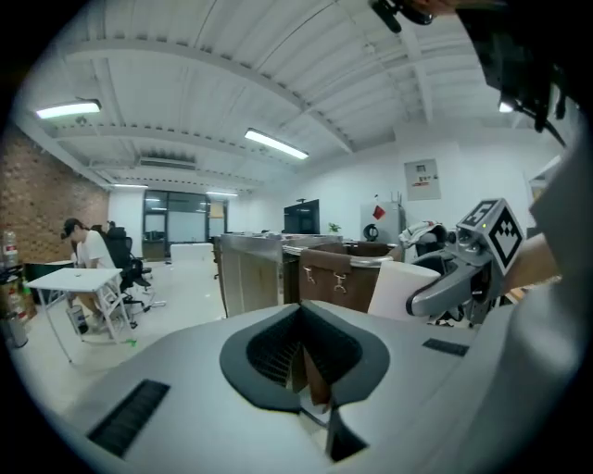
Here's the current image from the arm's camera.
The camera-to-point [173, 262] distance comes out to 3.76 m.
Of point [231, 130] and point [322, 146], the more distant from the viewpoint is point [322, 146].
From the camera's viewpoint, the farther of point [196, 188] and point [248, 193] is point [248, 193].
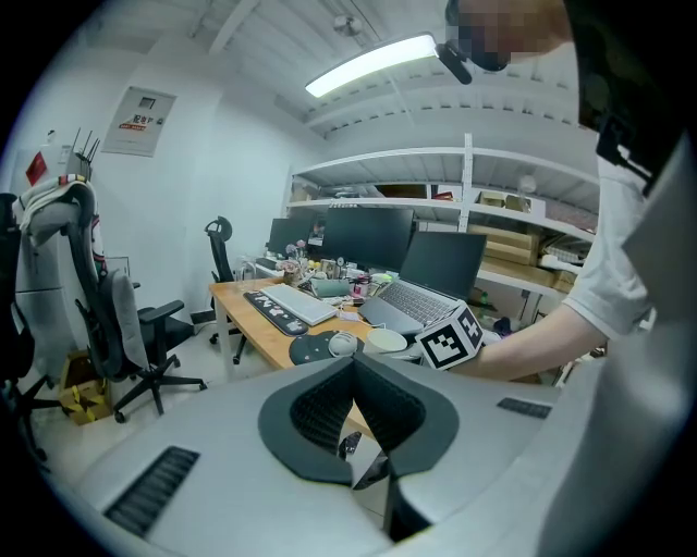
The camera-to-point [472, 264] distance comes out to 0.47 m.
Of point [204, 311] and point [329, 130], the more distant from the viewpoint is point [329, 130].
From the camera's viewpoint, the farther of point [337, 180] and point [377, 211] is point [337, 180].
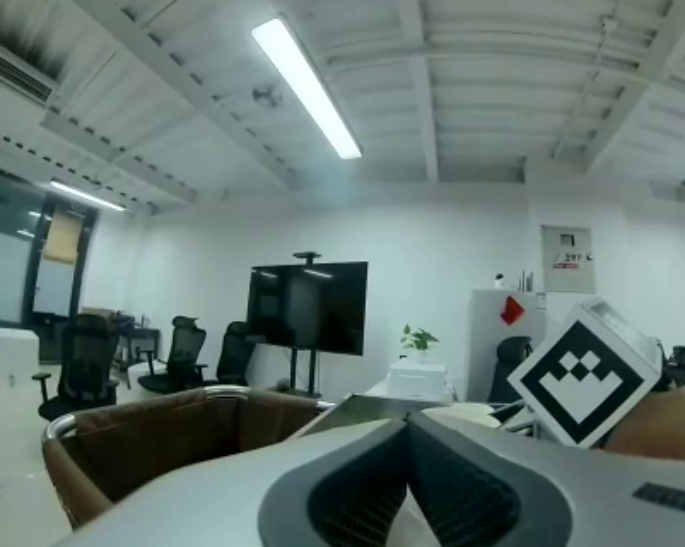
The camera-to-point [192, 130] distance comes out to 2.44 m.
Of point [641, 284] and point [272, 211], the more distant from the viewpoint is point [272, 211].
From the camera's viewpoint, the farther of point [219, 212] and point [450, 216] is point [219, 212].
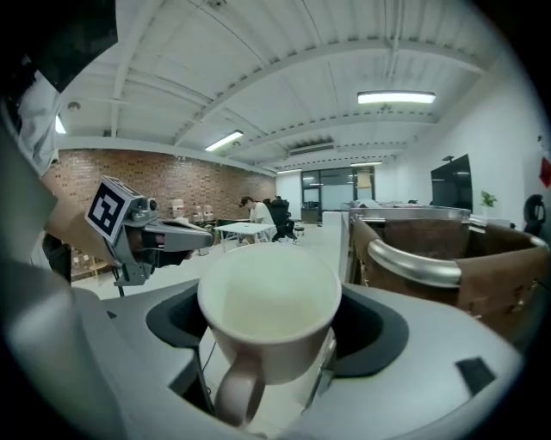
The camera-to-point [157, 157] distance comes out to 2.32 m.
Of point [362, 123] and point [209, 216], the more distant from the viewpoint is point [209, 216].
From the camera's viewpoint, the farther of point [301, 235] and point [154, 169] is point [301, 235].
